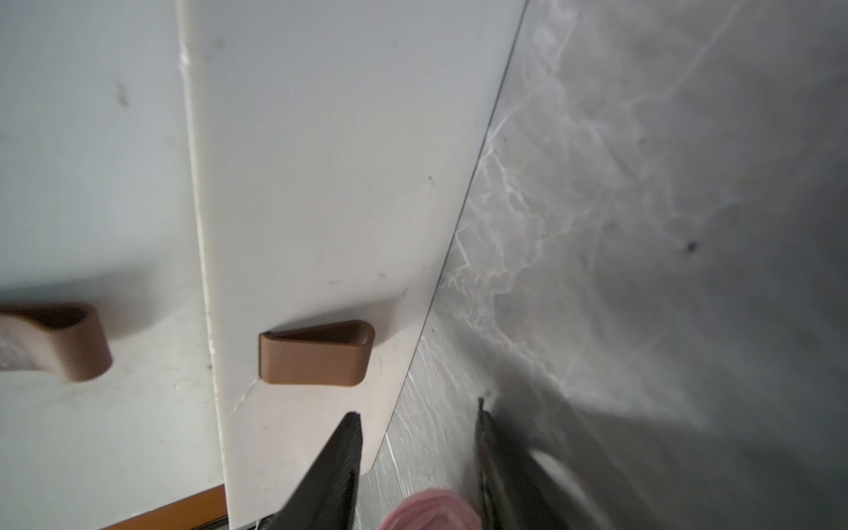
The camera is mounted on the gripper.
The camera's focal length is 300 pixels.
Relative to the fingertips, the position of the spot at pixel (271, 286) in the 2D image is higher.
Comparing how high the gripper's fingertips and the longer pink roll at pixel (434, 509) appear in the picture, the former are higher.
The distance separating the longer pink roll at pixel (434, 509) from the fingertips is 3.0 centimeters.
